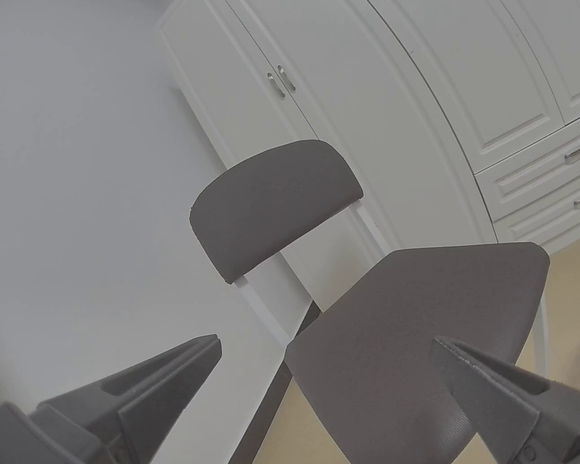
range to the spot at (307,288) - 101.5 cm.
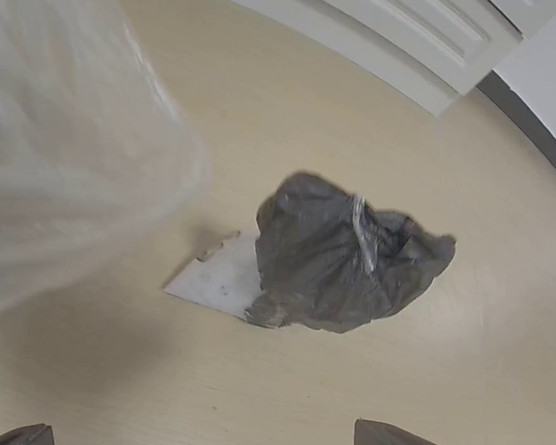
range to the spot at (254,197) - 35.7 cm.
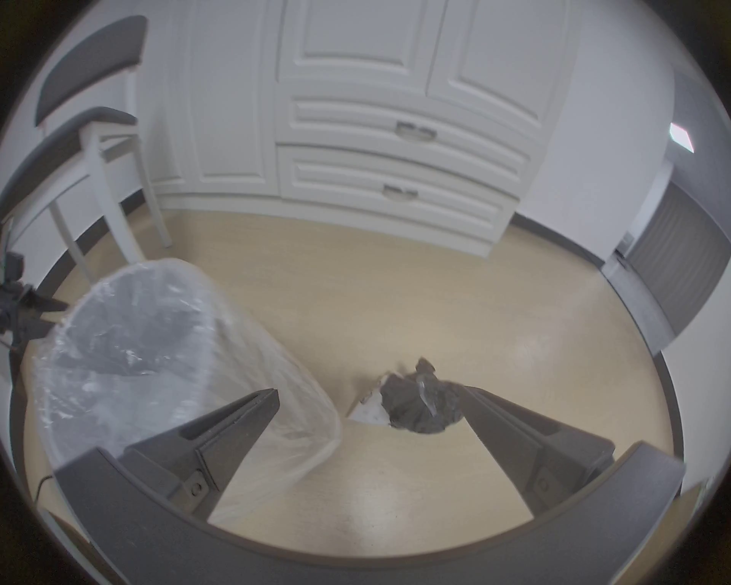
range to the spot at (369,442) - 27.0 cm.
